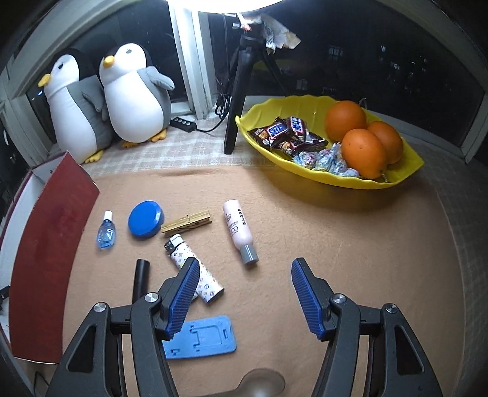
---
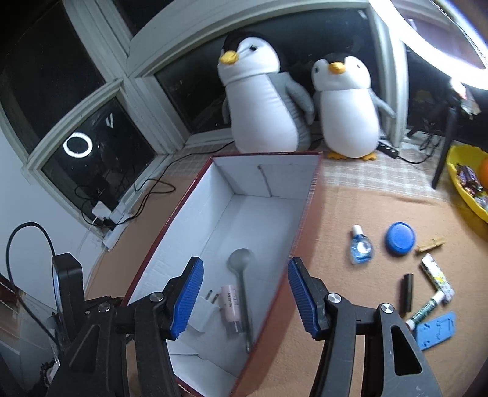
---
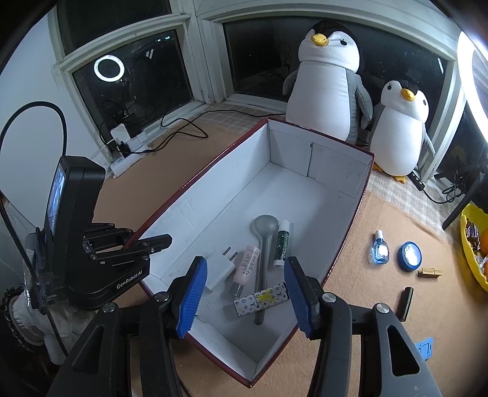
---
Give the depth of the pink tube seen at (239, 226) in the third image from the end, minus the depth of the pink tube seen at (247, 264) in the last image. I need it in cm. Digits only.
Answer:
-4.7
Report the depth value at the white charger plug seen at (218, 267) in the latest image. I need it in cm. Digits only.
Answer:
23.9
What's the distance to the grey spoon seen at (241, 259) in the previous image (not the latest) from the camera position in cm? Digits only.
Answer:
29.3
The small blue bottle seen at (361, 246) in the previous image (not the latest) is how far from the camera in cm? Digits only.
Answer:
22.1
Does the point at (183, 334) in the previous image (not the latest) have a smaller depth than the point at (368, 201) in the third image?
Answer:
yes
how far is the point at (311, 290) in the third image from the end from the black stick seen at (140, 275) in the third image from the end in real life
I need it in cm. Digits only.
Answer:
17.2
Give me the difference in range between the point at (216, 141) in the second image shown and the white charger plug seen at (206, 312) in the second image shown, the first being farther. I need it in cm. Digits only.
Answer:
35.0
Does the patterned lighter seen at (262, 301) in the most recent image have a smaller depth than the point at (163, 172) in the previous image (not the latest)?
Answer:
yes
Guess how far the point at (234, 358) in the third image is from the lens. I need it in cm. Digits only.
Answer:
13.9
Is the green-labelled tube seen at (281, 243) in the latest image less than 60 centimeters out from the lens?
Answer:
yes
